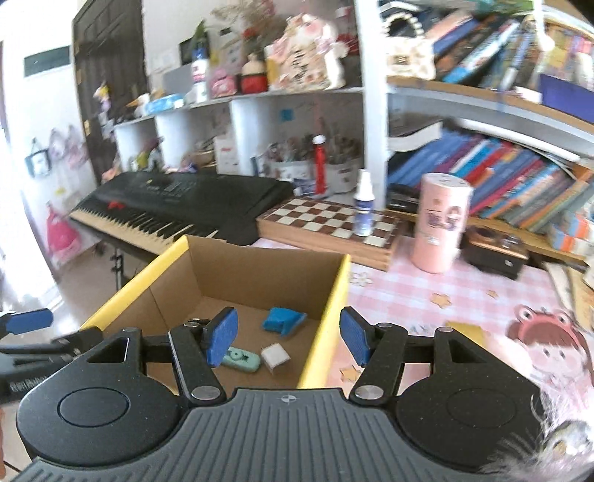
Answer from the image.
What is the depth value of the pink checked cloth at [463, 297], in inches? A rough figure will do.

15 inches

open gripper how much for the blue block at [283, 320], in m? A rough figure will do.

0.04 meters

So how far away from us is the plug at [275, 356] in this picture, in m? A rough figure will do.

0.30 meters

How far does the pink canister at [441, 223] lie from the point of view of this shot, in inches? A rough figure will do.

16 inches

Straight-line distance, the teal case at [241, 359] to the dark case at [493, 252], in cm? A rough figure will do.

46 centimeters

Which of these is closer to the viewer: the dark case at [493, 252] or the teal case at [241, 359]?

the teal case

